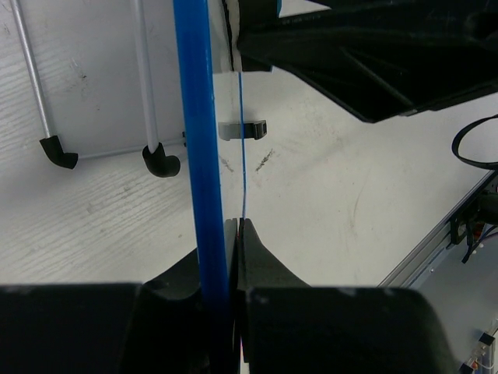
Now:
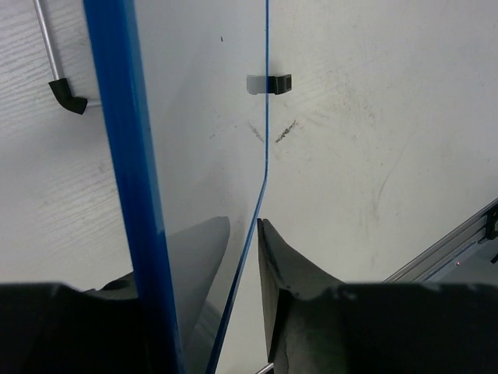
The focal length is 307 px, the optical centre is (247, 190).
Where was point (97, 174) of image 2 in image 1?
[86, 215]
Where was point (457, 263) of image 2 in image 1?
[432, 270]
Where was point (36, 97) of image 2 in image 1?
[23, 144]
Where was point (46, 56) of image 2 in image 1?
[34, 107]
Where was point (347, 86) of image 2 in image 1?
[315, 114]
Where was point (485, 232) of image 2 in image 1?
[451, 238]
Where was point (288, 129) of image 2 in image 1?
[266, 158]
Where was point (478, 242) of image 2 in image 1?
[446, 248]
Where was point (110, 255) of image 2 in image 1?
hidden
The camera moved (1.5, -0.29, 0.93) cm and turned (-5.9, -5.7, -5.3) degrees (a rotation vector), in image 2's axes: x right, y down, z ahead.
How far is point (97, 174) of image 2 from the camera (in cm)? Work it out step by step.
In image 1: (86, 215)
Lens distortion: small
Corrected for the turn = (86, 215) rotated by (5.9, 5.7, 5.3) degrees = (123, 170)
Shift in x = 123 - 97 = 26 px
Pixels from centre = 123 - 247 = -124 px
Depth = (focal length × move right - pixels from centre × move ahead) / shift = (307 × 1.5 - (-124) × 0.93) / 26 = (460.5 - (-115.32)) / 26 = 575.82 / 26 = 22.1 cm
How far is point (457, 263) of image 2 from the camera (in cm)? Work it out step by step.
In image 1: (432, 270)
Lens distortion: small
Corrected for the turn = (432, 270) rotated by (5.9, 5.7, 5.3) degrees = (464, 260)
Shift in x = 464 - 457 = 7 px, too small to triangulate
Estimated depth ≈ 54.0 cm
